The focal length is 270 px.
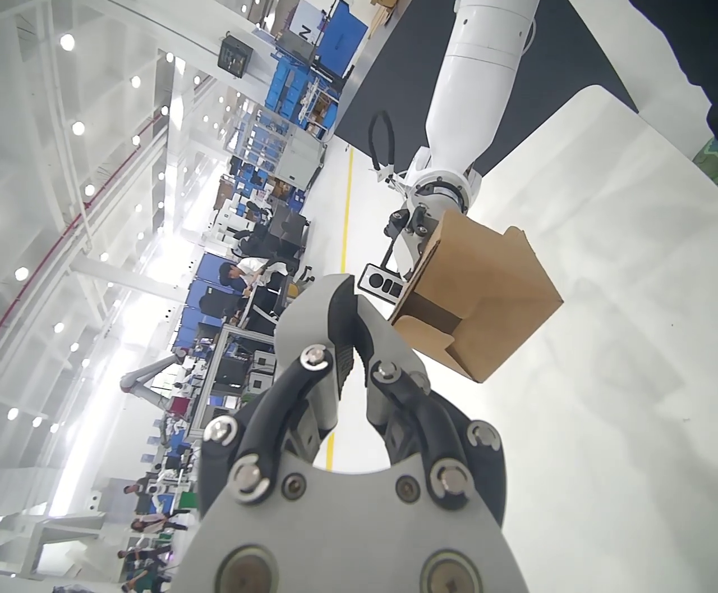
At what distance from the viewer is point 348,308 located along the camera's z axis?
0.386ft

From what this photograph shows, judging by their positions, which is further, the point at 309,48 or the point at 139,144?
the point at 139,144

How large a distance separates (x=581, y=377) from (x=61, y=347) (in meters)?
8.52

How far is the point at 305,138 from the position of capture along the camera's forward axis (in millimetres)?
5343

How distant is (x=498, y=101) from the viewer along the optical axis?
29.0cm

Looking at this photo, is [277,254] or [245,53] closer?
[277,254]

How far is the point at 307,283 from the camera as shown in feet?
11.49

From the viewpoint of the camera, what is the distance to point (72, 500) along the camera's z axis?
16.499 ft

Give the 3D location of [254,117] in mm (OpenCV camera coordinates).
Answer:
(-1883, -3609, 5139)

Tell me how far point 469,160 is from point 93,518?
28.875 ft

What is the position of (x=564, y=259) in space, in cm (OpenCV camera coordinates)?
(30.6, -5.8, 37.1)

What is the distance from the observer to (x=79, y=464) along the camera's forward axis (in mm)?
5215

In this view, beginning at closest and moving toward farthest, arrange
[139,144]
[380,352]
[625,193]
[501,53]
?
[380,352]
[501,53]
[625,193]
[139,144]

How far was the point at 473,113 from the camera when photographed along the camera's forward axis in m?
0.30

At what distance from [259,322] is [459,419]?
3500 mm

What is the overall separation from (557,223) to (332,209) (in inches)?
151.82

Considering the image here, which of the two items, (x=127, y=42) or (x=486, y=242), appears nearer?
(x=486, y=242)

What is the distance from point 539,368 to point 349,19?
6790mm

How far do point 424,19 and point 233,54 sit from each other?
6295 millimetres

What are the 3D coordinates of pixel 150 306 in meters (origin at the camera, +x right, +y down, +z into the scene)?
(-4.799, 0.162, 6.249)

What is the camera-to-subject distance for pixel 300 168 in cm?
554.6

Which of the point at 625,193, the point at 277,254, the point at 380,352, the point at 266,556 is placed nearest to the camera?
the point at 266,556

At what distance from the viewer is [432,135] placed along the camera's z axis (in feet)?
1.05
